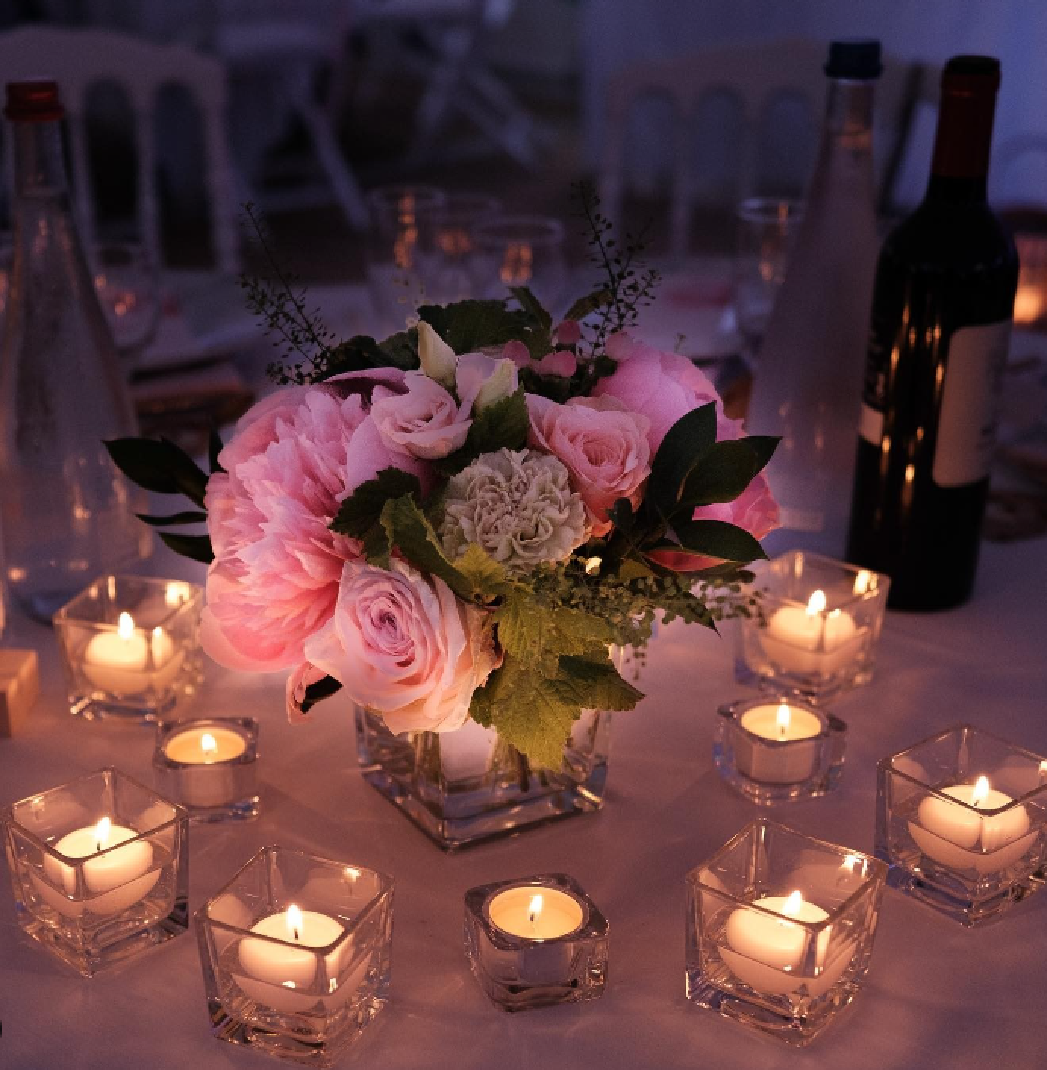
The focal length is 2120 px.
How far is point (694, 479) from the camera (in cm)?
88.2
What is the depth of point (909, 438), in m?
1.098
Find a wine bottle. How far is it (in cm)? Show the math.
Position in the image: (938, 361)
Edges: (906, 606), (970, 56)
Size in pixels = √((970 − 906)² + (606 − 56)²) = 554 px
True size ≈ 28.3 cm
Distance from the camera = focal length × true size / size in pixels = 2120 × 28.3 / 554 = 108.3 cm
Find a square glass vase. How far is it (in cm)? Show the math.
Position in the image: (481, 778)
Edges: (362, 772), (605, 781)
Size in pixels = √((605 − 362)² + (781 − 772)²) = 243 px
True size ≈ 10.9 cm
Distance from the camera = focal length × true size / size in pixels = 2120 × 10.9 / 243 = 95.1 cm
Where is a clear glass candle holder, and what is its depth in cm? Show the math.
Position in the image: (781, 931)
Edges: (747, 1022), (814, 840)
Size in pixels = √((814 − 747)² + (1022 − 840)²) = 194 px
True size ≈ 7.8 cm
Distance from the camera = focal length × true size / size in pixels = 2120 × 7.8 / 194 = 85.2 cm
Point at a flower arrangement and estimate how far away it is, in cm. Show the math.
Position in the image: (471, 509)
Edges: (171, 546), (762, 469)
Size in pixels = √((762 − 171)² + (546 − 469)²) = 596 px
True size ≈ 24.4 cm
Distance from the camera = focal length × true size / size in pixels = 2120 × 24.4 / 596 = 86.8 cm
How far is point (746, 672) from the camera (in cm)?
108.5
